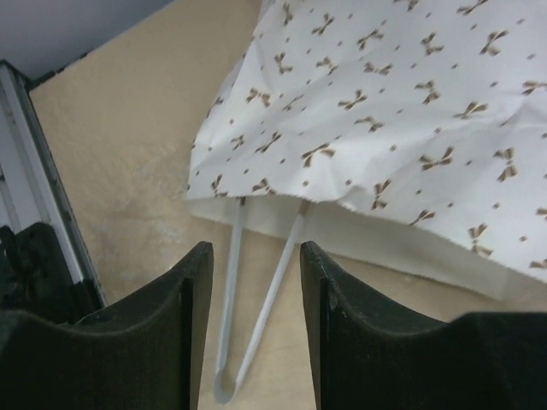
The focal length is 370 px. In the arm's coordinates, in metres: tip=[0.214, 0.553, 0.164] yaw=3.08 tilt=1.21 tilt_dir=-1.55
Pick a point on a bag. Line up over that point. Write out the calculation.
Bag: at (411, 115)
Spot straight below the gripper: (296, 286)
Error right in the picture ~ 0.079 m
Error up in the picture ~ 0.085 m
Picture right, in the arm's axes = (cos(yaw), sin(yaw)) = (cos(3.08), sin(3.08)) = (-0.998, 0.062)
Picture up, in the arm's axes = (-sin(yaw), cos(yaw)) = (-0.062, -0.998)
Move = error right * picture right + error up * picture up = 0.079 * (-0.998, 0.062) + 0.085 * (-0.062, -0.998) = (-0.084, -0.080) m
Goal = tip + move = (0.214, 0.553) + (-0.084, -0.080) = (0.130, 0.473) m
Length of the move = sqrt((-0.084)**2 + (-0.080)**2) = 0.116 m
Lined up to begin with (within 0.02 m)? 0.116 >= 0.02, so no
